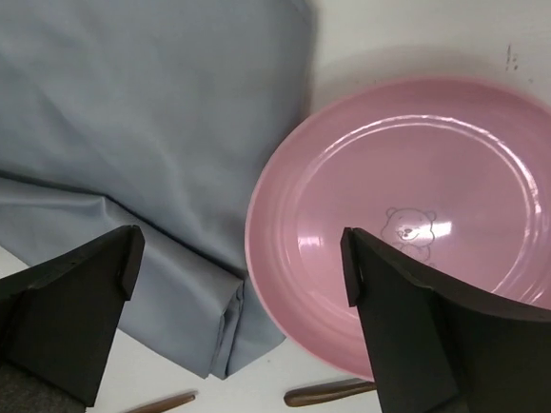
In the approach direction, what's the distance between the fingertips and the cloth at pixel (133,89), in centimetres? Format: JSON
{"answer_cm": 11.4}
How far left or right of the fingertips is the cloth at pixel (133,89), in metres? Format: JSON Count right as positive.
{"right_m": -0.071}
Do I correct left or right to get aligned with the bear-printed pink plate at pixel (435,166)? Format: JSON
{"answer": "right"}
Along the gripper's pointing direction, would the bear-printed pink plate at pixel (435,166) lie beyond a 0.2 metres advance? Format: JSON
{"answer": false}
